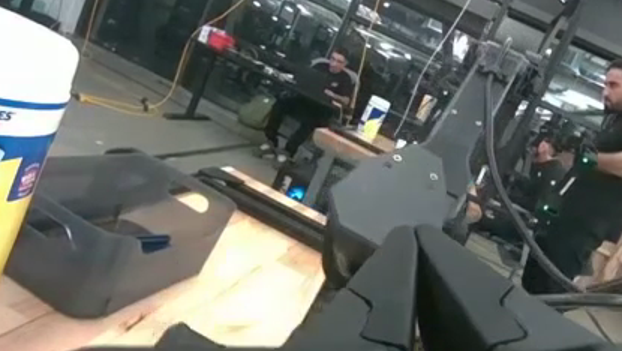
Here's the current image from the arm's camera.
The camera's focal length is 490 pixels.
What's the camera depth reading for the point at (206, 9)? Roughly is fine.
4.5 m.
What's the camera depth reading for the point at (450, 143)? Roughly is fine.
0.4 m.
What's the camera depth reading for the point at (282, 83)? Roughly is fine.
3.8 m.
